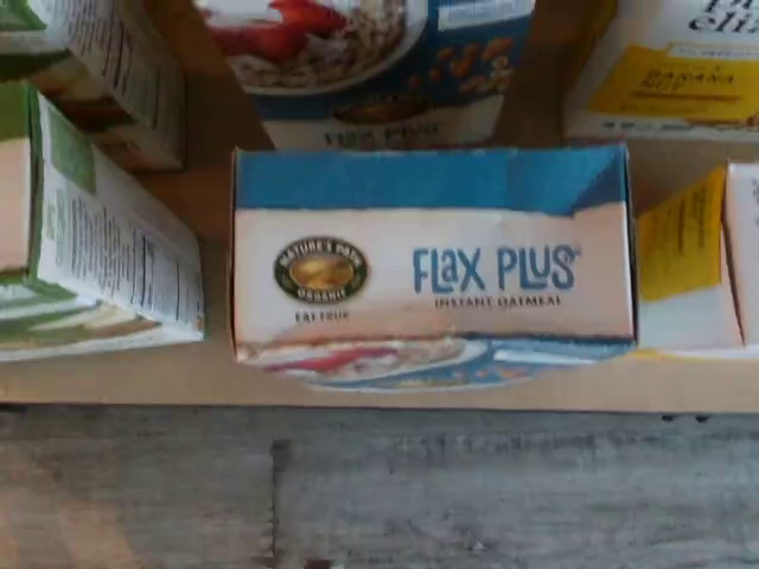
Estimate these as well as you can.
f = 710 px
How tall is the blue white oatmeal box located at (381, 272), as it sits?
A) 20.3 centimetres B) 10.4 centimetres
A
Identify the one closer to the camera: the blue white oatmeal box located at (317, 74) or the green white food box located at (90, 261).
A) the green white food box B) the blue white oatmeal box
A
